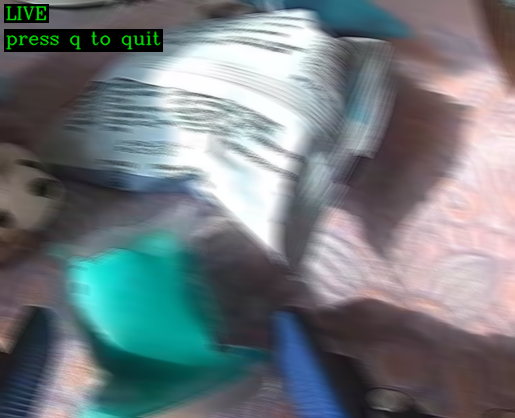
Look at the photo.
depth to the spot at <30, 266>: 14.1 centimetres
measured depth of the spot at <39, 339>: 9.1 centimetres
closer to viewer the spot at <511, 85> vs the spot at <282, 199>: the spot at <282, 199>
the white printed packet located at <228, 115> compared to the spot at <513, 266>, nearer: the white printed packet located at <228, 115>
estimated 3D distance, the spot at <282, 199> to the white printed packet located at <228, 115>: 2.8 centimetres
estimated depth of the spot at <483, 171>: 18.3 centimetres
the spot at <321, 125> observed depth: 12.3 centimetres
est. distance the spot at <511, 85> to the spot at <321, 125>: 12.2 centimetres
